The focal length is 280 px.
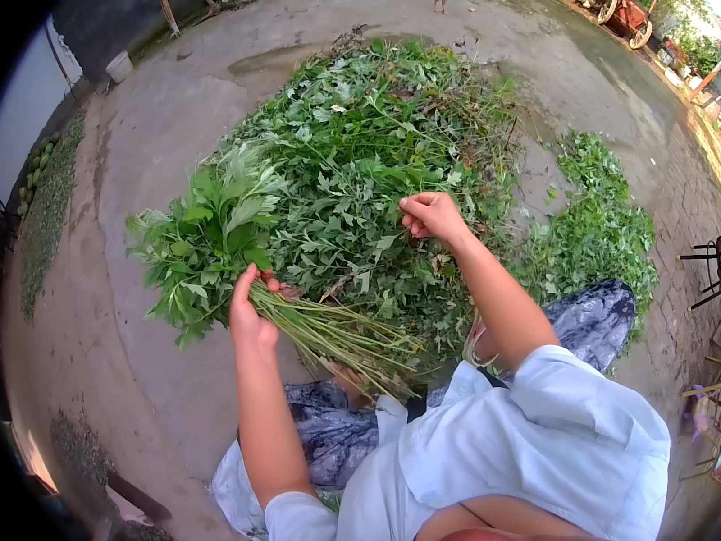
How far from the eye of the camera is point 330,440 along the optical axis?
0.372 metres

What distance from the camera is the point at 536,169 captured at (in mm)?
871

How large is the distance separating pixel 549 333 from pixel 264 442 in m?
0.407

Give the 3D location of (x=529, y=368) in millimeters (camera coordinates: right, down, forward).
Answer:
(195, 118, 266)

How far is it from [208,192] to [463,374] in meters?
0.436

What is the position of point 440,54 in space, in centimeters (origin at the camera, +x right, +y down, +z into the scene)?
(21.0, -62.7, 59.3)

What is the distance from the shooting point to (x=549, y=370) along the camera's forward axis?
0.236m

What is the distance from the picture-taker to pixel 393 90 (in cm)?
52.3

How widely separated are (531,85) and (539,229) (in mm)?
883

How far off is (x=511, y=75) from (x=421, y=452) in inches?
62.14

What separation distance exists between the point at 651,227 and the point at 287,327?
1.552 metres

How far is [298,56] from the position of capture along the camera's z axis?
3.462 ft

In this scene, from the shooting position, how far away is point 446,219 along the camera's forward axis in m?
0.379

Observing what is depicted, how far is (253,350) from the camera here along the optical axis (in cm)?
30.9

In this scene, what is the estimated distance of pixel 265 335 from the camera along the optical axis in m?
0.324

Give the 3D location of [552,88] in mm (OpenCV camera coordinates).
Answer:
(996, -988, 965)

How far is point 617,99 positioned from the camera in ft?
3.051

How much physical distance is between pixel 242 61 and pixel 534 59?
5.530 feet
